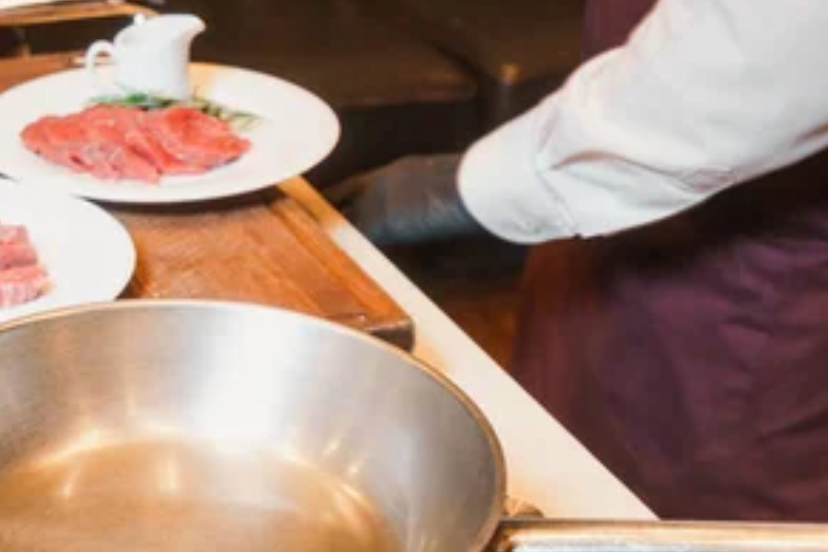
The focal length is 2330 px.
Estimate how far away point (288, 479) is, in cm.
110.9
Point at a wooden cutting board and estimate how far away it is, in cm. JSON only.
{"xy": [166, 260], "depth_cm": 135.8}
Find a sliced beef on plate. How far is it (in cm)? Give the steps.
Pixel: (135, 140)
Edge pixels: (24, 140), (248, 143)
Apparent span = √((248 - 24)² + (143 - 140)²) = 224 px
Real span ≈ 13.9 cm
Depth = focal length · real span / apparent span = 2330 · 13.9 / 224 = 144.6 cm
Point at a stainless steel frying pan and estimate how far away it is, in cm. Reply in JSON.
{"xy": [237, 507], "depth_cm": 109.4}
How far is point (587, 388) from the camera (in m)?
1.548
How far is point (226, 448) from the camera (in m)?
1.123
